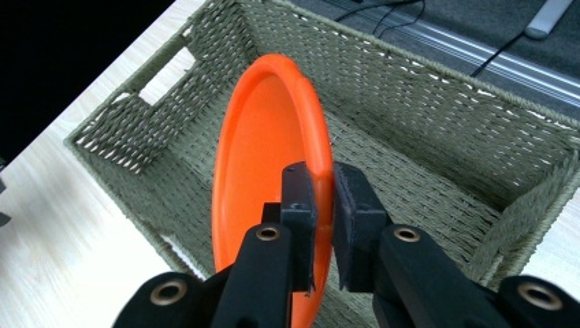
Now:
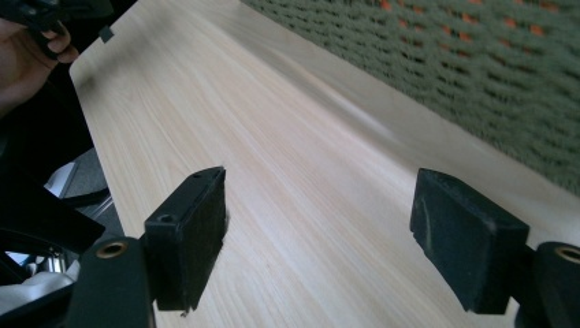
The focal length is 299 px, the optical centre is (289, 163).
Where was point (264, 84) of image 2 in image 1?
hidden
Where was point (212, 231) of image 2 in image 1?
on the gripper
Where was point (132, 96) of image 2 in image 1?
[39, 276]
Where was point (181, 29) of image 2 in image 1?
[83, 199]
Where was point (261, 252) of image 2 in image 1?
out of view
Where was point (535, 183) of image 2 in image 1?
out of view
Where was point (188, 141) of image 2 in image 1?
out of view
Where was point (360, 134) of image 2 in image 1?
out of view
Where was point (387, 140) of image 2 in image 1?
out of view
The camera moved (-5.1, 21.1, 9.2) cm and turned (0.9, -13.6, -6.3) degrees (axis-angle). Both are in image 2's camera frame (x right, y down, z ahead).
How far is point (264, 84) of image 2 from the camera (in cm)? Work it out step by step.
Match in image 1: hidden, so can't triangulate
Depth by eye ≈ 27.9 cm
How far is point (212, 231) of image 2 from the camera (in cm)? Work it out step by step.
Match in image 1: it moves with the camera, so can't triangulate
Depth by eye ≈ 8.8 cm
